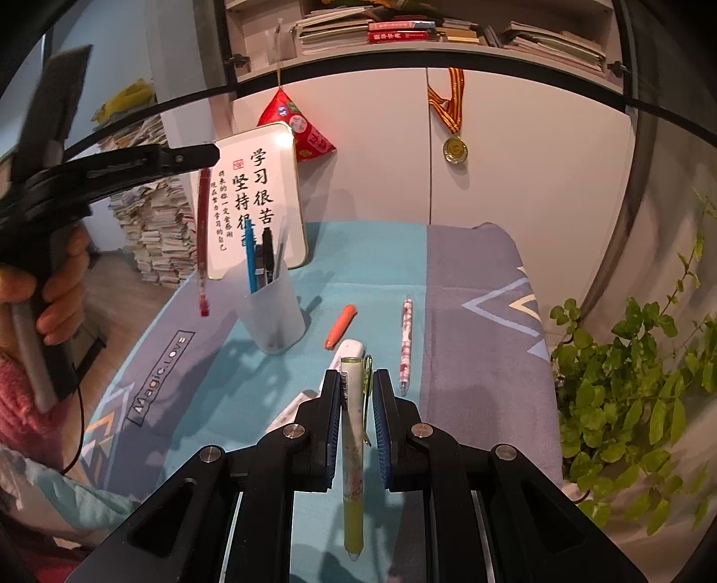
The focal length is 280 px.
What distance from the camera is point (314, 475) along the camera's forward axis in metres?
0.07

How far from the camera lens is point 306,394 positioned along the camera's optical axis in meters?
0.26

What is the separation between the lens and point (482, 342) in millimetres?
292

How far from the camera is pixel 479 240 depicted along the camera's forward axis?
440 mm

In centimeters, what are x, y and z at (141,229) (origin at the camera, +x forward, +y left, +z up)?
(112.6, 116.6, 41.3)

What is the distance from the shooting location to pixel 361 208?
2.322 ft

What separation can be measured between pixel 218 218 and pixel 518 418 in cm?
49.8

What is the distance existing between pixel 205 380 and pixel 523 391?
361 millimetres

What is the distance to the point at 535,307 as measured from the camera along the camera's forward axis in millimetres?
317

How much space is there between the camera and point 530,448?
195mm

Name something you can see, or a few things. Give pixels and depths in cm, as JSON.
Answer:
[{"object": "translucent cup", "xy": [273, 314], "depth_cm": 27.8}, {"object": "patterned pen", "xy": [405, 341], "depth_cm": 30.0}, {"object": "table", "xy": [470, 314], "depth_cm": 32.3}, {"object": "orange marker", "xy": [340, 333], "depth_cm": 31.9}, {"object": "calligraphy tin lid", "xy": [264, 197], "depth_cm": 39.3}, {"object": "yellow-green pen", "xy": [352, 453], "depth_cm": 11.0}]

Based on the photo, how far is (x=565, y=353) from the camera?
45.4 centimetres

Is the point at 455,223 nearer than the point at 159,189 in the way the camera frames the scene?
Yes

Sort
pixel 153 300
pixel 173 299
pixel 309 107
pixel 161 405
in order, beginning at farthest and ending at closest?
pixel 153 300 → pixel 309 107 → pixel 173 299 → pixel 161 405

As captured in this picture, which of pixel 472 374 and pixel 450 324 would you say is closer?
pixel 472 374

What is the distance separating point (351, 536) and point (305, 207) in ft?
2.54

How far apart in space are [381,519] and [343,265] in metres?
0.34

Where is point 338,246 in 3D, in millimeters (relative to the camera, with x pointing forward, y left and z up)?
(465, 31, 102)
